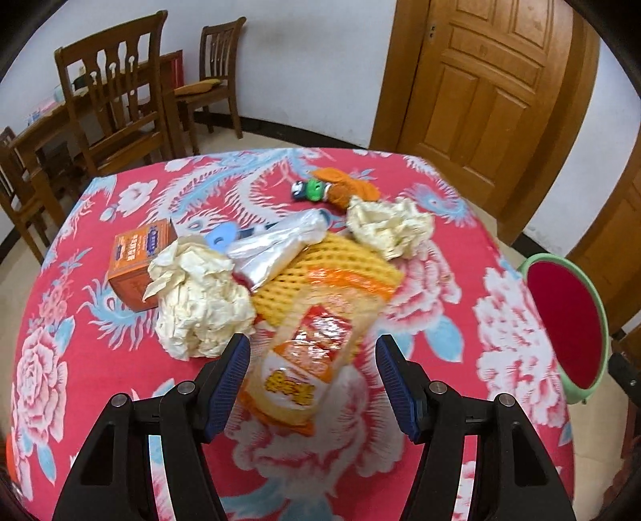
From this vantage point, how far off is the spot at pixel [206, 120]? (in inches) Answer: 62.5 inches
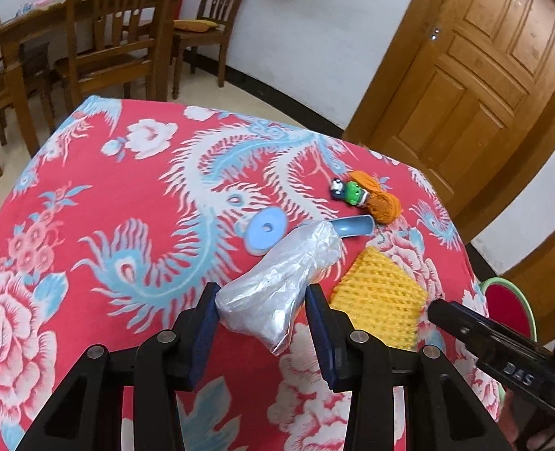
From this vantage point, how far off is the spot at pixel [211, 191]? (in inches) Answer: 8.2 inches
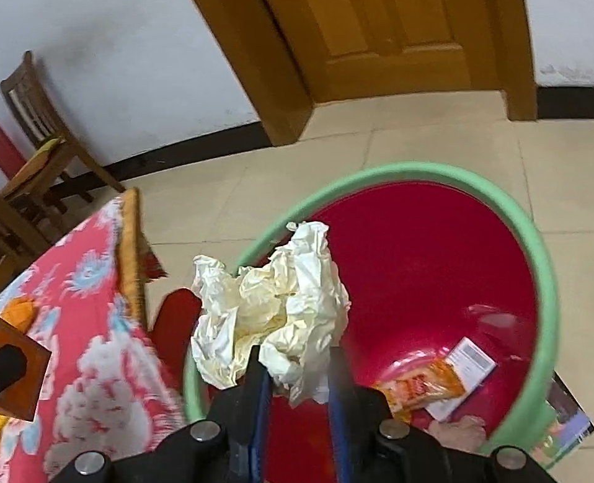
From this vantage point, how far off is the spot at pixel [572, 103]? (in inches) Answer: 36.3 inches
